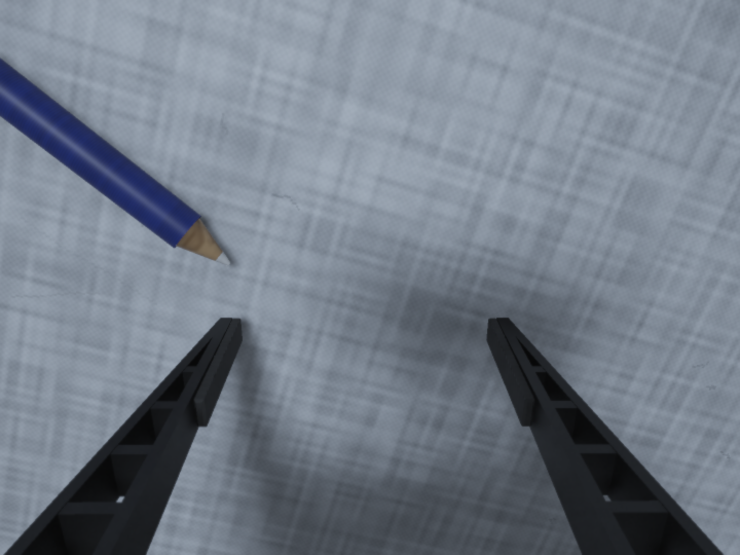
For this frame, decide whether the end effector is aligned with point 466,50 to within 3 centimetres. (yes/no) -> No.
Which way is the pen, left or right of the gripper jaws? -> Left.
left/right + up/down from the gripper's centerline to point 119,53
Roughly is fine. Spell it out. -> Left: five centimetres, up: six centimetres.
